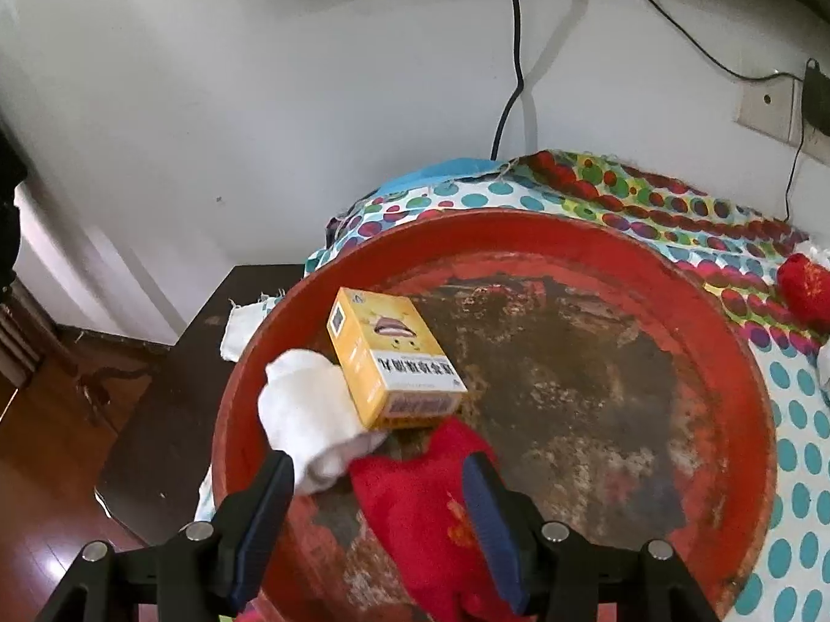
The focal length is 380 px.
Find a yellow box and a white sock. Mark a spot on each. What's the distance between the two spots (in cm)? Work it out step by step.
Yellow box: at (393, 356), depth ≈ 19.2 cm
White sock: at (310, 417), depth ≈ 18.1 cm
Gap in the image plane ≈ 5.1 cm
Depth gap = 19.2 - 18.1 = 1.1 cm
Total distance = sqrt(gap in the image plane^2 + depth gap^2) = sqrt(5.1^2 + 1.1^2) = 5.2 cm
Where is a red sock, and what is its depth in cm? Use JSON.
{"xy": [426, 522], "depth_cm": 13.0}
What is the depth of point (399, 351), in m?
0.198
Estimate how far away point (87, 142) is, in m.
0.520
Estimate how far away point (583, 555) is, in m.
0.063
